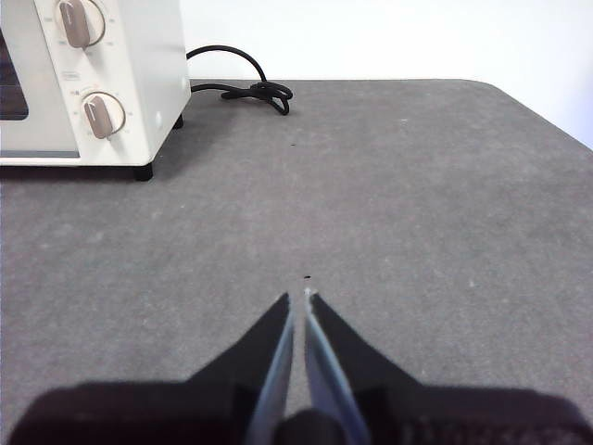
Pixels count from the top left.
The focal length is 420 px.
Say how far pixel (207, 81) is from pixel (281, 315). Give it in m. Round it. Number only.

0.71

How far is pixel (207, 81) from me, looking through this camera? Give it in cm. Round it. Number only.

74

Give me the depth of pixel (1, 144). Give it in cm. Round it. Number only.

38

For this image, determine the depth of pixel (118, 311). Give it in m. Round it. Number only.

0.28

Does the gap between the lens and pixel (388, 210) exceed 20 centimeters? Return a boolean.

True

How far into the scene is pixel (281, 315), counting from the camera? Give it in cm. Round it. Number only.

11

